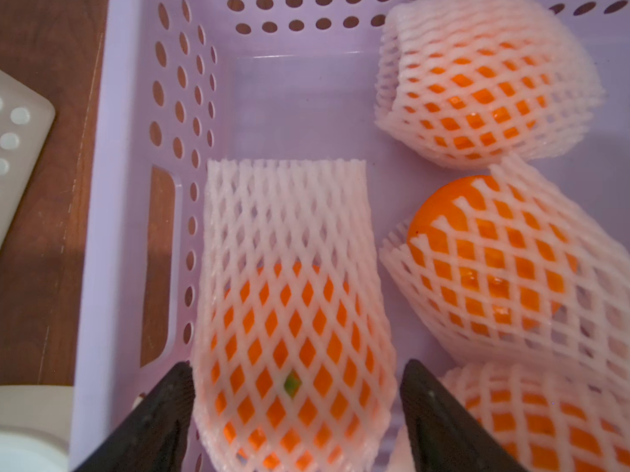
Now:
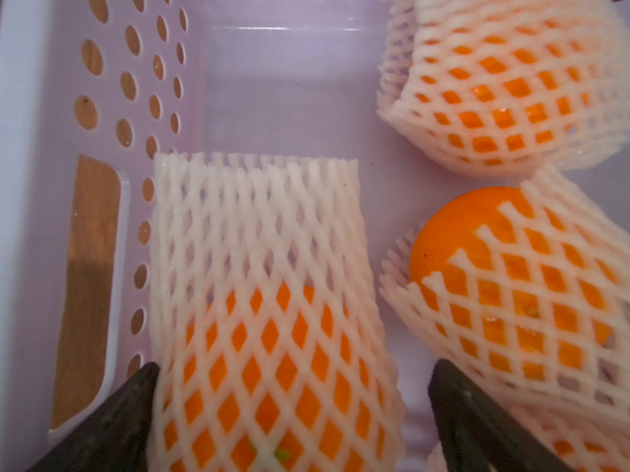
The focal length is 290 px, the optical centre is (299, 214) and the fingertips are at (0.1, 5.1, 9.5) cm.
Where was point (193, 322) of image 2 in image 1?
[246, 287]
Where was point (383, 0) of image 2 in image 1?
[377, 28]
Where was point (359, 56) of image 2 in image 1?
[358, 76]
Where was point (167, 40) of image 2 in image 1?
[203, 72]
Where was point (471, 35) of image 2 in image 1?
[443, 58]
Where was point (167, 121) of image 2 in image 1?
[204, 137]
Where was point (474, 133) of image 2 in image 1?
[454, 134]
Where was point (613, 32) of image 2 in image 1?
[560, 46]
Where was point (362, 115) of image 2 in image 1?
[363, 125]
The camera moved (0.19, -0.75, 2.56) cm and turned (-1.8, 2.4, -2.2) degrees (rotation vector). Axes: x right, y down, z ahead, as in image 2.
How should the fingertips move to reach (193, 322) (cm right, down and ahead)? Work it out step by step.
Match in image 1: (246, 287)
Lens distortion: small
Corrected for the turn = (246, 287) rotated by (1.8, -2.4, 2.2) degrees = (231, 276)
Shift in y = 276 - 322 = -46 px
Pixels from centre = 276 - 214 = 62 px
Depth = (focal length × move down - pixels from centre × move ahead) / shift = (290 × (-0.75) - 62 × 2.56) / (-46) = (-217.5 - 158.72) / (-46) = -376.22 / (-46) = 8.2 cm
Right of the camera ≈ -3.0 cm
Down from the camera ≈ 2.9 cm
From the fingertips = (right, down, depth) - fingertips = (-3.0, 2.9, 8.2) - (0.1, 5.1, 9.5) = (-3.1, -2.2, -1.3) cm
If I closed now, would that point be between the fingertips? no
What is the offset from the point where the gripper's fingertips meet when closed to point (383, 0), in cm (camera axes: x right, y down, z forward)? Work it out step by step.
Match in image 1: (377, 28)
Lens distortion: small, but non-square pixels can throw off triangulation
Depth ≈ 12.8 cm
Right of the camera ≈ 3.8 cm
Down from the camera ≈ -8.8 cm
From the fingertips = (right, down, depth) - fingertips = (3.8, -8.8, 12.8) - (0.1, 5.1, 9.5) = (3.7, -13.9, 3.3) cm
If I closed now, would that point be between the fingertips? no
